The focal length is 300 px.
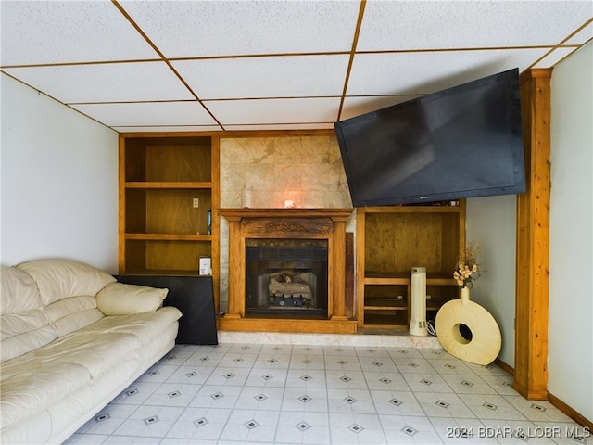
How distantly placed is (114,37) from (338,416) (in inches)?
108

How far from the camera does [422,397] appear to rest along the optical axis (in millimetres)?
2242

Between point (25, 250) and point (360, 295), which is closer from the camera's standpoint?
point (25, 250)

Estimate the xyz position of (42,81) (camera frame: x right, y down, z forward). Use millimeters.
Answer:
(-1946, -1081, 2279)

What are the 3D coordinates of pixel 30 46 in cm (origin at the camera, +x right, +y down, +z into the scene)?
(-163, -108, 183)

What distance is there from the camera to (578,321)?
193cm

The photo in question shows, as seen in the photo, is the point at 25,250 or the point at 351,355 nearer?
the point at 25,250

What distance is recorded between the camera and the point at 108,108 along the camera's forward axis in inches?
111

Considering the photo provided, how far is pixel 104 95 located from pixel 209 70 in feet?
3.58

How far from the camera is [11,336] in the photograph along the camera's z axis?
1.95 m

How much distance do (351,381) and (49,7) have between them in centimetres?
309

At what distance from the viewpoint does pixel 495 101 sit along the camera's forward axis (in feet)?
6.36

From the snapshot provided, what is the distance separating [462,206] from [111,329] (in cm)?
362

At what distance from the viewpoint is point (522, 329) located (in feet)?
7.53

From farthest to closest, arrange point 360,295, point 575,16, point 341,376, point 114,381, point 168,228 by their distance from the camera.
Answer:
point 168,228
point 360,295
point 341,376
point 114,381
point 575,16

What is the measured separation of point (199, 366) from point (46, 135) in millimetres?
2442

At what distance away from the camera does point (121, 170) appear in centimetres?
362

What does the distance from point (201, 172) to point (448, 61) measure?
311 cm

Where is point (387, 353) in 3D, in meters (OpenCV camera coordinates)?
(0.93, 1.33, 3.03)

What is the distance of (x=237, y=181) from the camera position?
362cm

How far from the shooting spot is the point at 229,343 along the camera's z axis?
10.8 feet

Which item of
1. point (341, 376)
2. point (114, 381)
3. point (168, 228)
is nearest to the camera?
point (114, 381)

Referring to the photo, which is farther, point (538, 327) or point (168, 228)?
point (168, 228)
